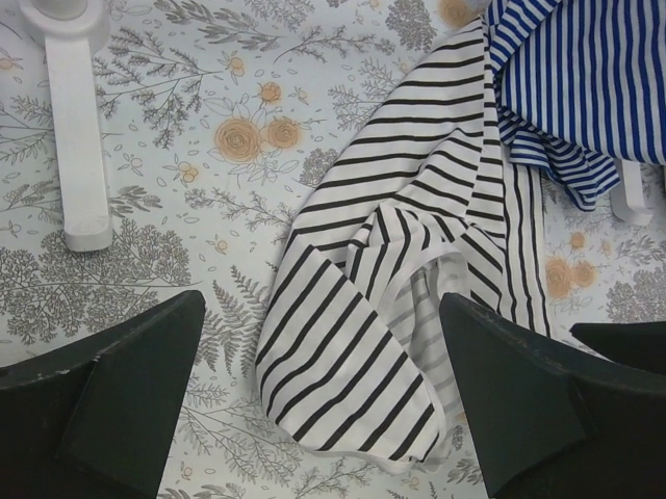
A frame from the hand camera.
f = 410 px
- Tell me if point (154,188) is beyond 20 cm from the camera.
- yes
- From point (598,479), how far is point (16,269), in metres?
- about 0.352 m
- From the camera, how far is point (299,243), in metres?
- about 0.341 m
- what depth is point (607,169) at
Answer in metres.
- about 0.464 m
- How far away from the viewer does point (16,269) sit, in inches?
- about 11.5 in
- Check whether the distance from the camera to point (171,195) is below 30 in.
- yes
